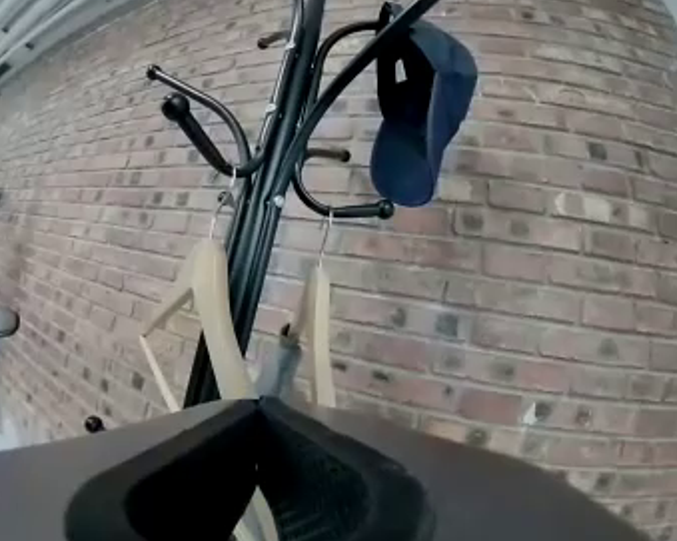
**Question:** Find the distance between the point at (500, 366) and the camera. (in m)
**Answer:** Around 0.490m.

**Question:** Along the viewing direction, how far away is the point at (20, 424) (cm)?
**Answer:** I'd estimate 65.8cm.

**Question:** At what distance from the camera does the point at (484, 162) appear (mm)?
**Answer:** Around 540mm.

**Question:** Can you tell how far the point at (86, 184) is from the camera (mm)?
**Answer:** Maybe 742mm.

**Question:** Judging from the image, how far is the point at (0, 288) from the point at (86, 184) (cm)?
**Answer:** Looks like 71.5cm.

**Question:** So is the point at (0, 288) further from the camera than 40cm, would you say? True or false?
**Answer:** True

